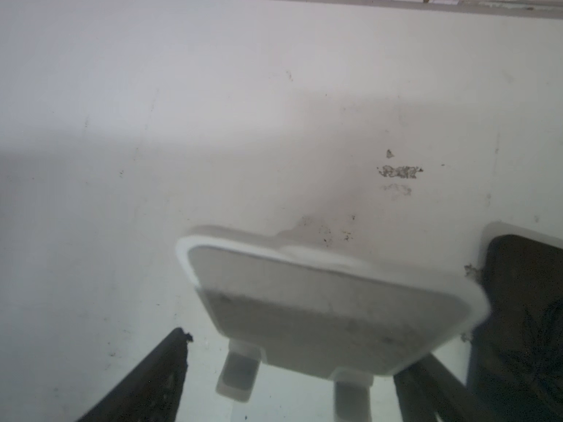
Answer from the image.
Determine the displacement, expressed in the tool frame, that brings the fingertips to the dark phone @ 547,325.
Right 15.4 cm; down 4.0 cm; forward 3.9 cm.
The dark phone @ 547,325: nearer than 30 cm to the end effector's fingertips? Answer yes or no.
Yes.
